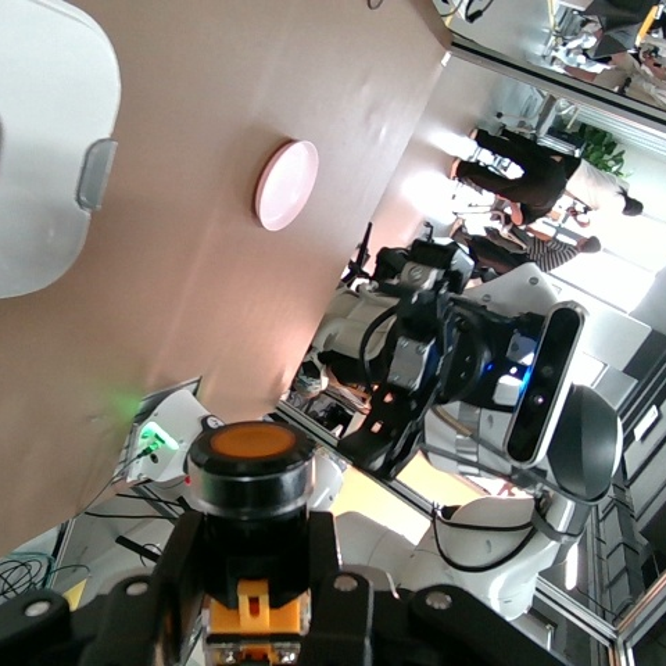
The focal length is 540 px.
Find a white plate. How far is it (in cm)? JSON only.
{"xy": [287, 179], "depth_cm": 106.6}
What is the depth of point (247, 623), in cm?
13.9
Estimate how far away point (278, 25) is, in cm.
81.2
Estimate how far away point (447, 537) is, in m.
0.673
